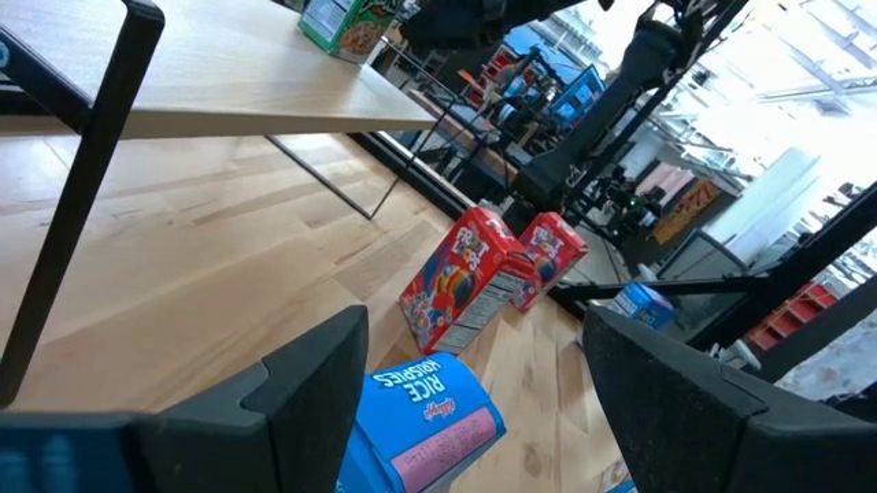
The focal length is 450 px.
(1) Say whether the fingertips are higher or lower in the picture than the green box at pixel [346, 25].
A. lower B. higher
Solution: A.
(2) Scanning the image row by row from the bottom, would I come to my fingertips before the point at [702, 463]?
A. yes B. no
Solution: B.
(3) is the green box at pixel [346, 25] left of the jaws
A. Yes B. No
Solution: A.
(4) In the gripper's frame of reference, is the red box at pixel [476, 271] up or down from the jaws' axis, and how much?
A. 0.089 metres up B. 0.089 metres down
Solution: B.
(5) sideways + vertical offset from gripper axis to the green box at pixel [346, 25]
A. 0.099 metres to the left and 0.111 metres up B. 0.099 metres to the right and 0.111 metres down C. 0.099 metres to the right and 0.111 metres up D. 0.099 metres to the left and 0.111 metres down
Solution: A.
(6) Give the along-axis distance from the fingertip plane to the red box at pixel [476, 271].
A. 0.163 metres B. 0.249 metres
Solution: B.
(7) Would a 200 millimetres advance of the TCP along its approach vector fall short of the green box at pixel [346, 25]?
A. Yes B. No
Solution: A.
